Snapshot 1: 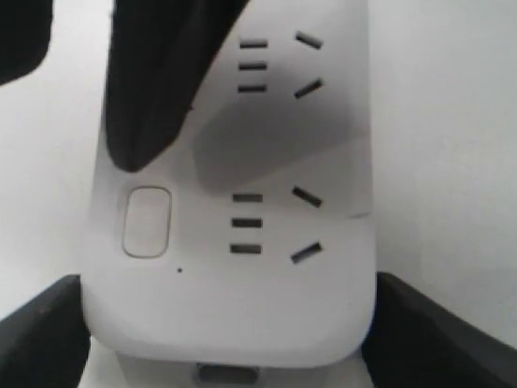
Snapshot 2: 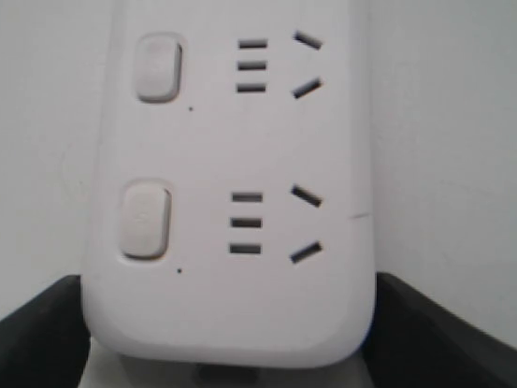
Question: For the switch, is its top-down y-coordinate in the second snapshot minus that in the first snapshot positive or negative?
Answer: negative

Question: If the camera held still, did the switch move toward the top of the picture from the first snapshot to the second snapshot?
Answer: yes

